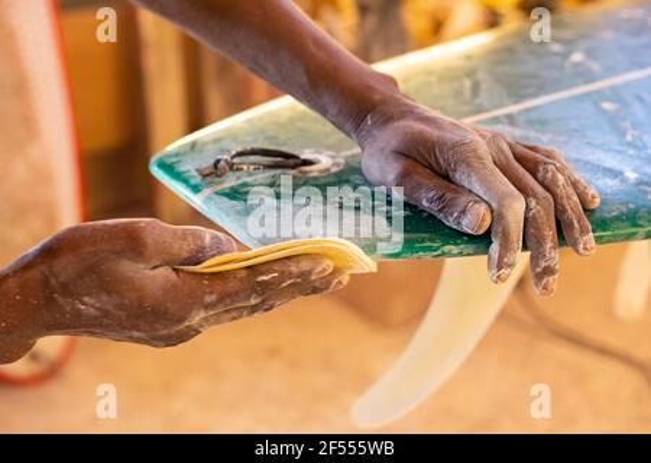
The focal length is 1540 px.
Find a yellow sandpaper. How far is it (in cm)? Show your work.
Pixel: (290, 249)
Edges: (180, 268), (373, 261)
Size in the image = √((373 − 180)² + (268 − 261)²) = 193 px
True size ≈ 12.5 cm
Depth = focal length × true size ÷ size in the image = 1540 × 12.5 ÷ 193 = 99.7 cm
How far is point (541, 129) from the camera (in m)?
1.244
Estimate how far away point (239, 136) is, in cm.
126.2
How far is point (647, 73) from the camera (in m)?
1.361
